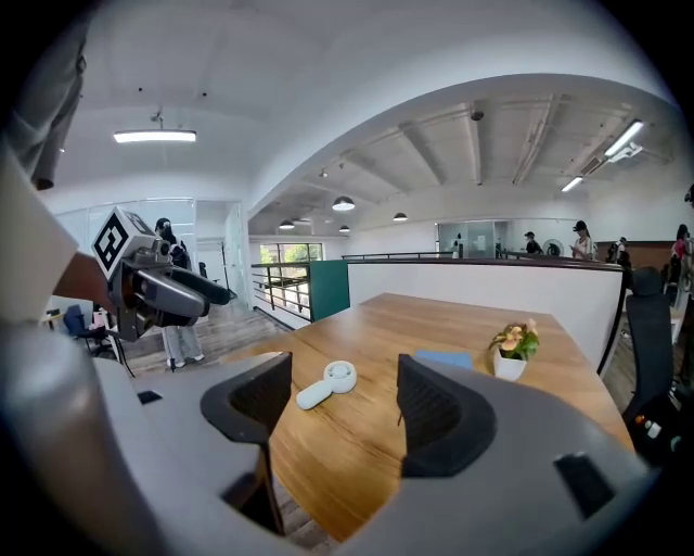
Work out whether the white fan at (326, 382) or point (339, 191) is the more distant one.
point (339, 191)
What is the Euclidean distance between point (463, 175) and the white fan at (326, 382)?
21.2 ft
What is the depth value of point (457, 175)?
14.1 ft
